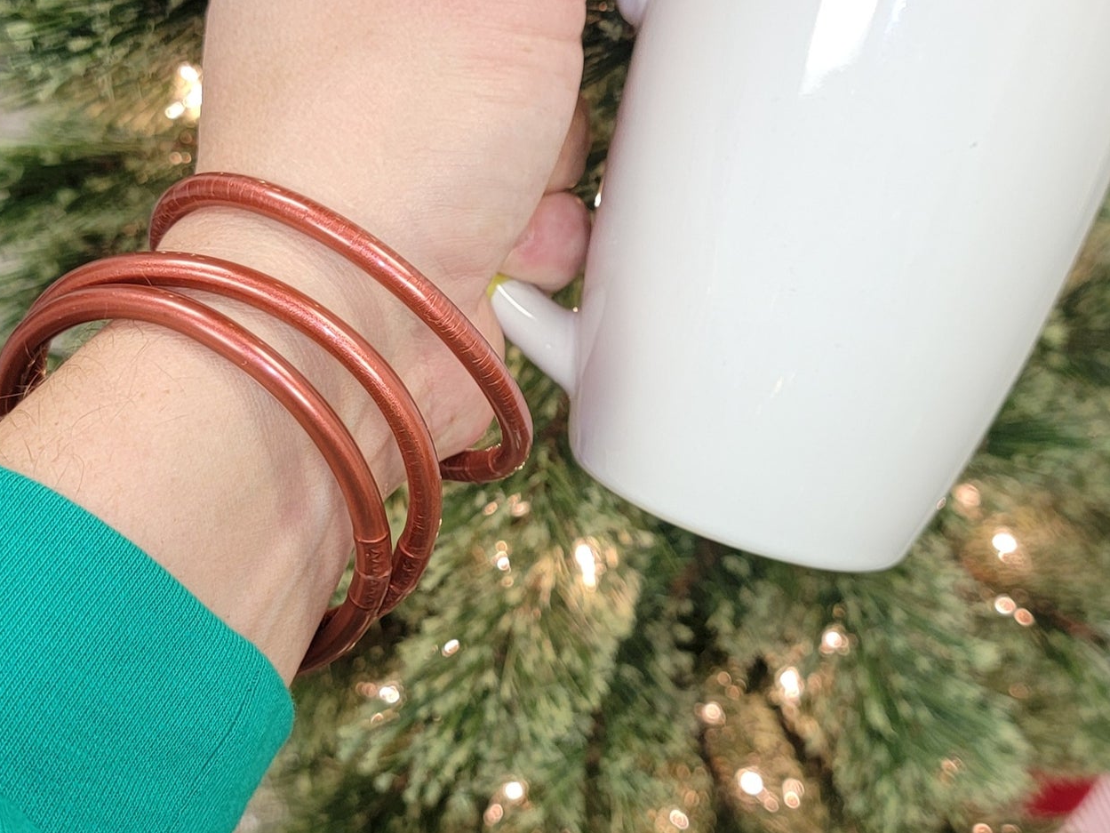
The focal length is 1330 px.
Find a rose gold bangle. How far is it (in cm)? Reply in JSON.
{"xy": [284, 380], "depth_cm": 20.3}
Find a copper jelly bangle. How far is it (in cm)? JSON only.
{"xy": [325, 339], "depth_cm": 20.4}
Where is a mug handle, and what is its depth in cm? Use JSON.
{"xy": [517, 296], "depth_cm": 25.4}
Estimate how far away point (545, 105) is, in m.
0.234
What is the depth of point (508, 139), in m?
0.233
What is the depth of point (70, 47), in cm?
24.3
